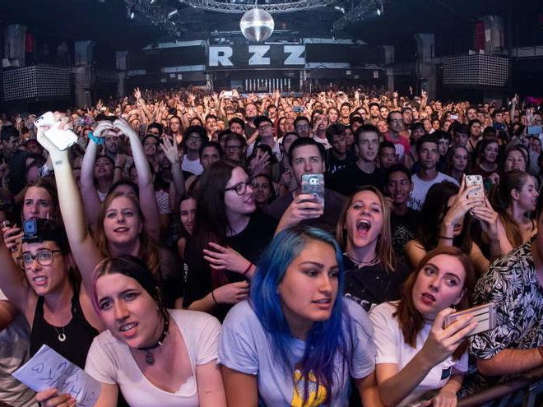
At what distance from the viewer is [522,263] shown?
210cm

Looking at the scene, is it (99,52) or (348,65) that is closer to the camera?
(99,52)

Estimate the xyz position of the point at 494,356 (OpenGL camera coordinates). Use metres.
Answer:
(0.80, -0.55, -2.05)

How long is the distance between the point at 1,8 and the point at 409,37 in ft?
46.6

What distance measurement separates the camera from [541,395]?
2199 mm

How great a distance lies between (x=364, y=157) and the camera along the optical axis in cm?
435

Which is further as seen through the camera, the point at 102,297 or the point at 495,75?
the point at 495,75

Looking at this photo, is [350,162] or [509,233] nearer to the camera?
[509,233]

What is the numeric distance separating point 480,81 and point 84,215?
13519mm

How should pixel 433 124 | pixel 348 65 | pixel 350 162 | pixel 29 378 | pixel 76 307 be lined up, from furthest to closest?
pixel 348 65 → pixel 433 124 → pixel 350 162 → pixel 76 307 → pixel 29 378

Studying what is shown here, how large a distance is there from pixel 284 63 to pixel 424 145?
21.3m

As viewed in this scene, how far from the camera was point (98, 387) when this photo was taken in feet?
6.14

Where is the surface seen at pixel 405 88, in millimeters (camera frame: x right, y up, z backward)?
(5345, 4603, -22804)

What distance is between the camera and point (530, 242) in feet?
7.29

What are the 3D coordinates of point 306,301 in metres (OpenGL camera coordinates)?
(0.11, -0.30, -1.76)

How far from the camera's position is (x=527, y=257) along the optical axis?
213cm

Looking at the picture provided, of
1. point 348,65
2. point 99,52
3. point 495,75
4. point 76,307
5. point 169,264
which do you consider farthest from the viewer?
point 348,65

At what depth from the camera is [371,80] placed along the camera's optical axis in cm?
2464

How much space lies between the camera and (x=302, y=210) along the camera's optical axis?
2415 millimetres

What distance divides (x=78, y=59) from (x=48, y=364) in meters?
18.5

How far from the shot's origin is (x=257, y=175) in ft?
13.1

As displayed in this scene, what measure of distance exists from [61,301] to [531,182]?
257 cm

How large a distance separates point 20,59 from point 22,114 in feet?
4.45
